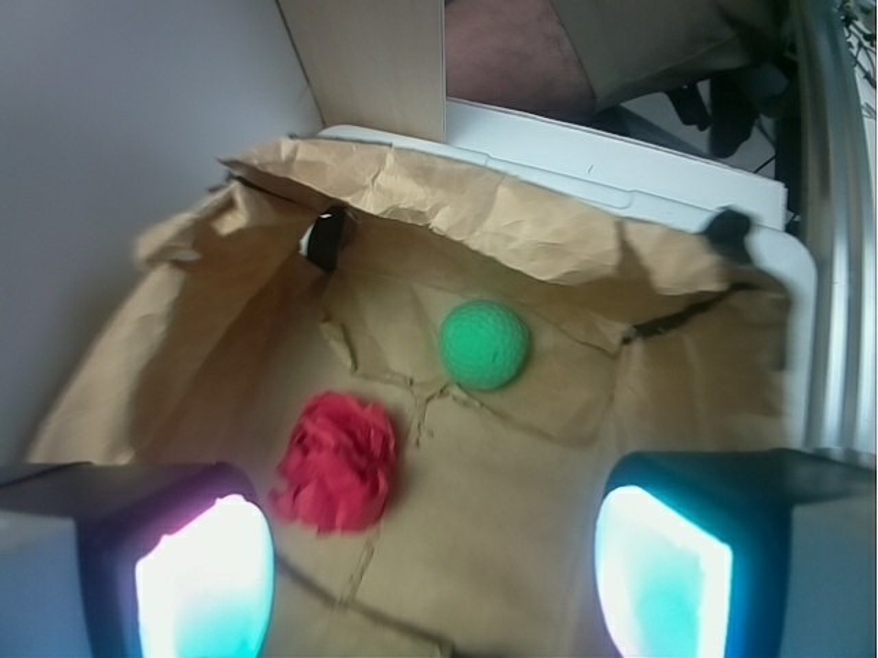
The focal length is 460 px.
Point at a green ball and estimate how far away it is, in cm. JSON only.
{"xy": [484, 343], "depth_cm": 18.8}
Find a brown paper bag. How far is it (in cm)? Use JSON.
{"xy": [452, 221], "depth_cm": 12.0}
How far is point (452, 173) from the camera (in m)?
0.124
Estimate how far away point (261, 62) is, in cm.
20.1
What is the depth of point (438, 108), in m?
0.232
